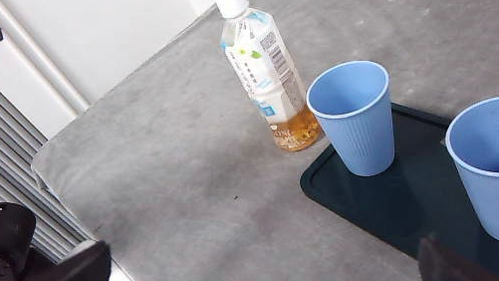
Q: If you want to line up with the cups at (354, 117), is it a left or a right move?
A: Right
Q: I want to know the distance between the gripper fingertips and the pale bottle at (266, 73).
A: 38.8 cm
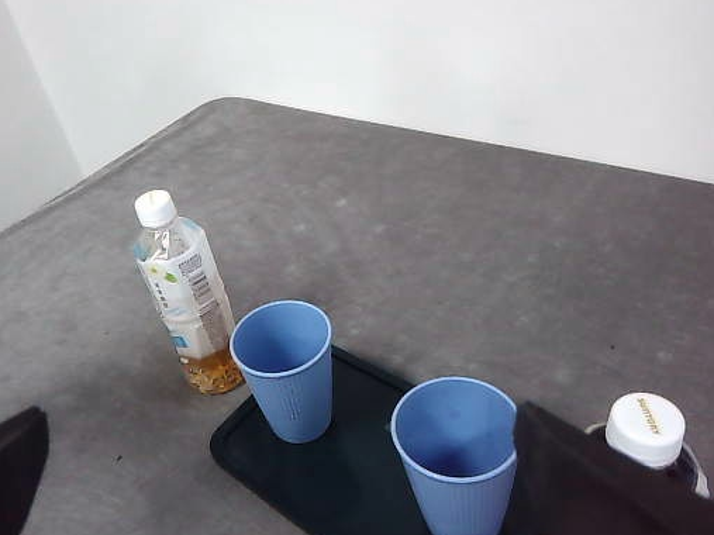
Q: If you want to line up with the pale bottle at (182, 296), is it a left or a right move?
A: Left
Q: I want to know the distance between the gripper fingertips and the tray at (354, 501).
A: 41.1 cm
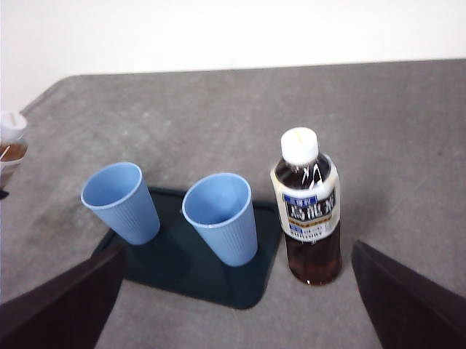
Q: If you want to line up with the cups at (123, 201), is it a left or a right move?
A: Left
